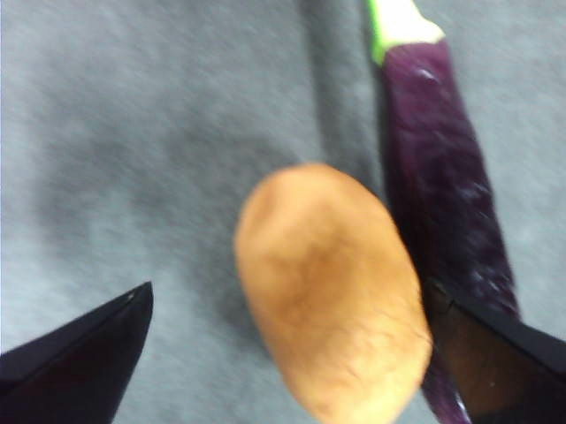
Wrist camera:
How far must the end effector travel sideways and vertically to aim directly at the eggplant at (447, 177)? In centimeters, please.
5.8 cm to the right / 3.2 cm up
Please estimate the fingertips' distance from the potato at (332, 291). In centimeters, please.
1.5 cm
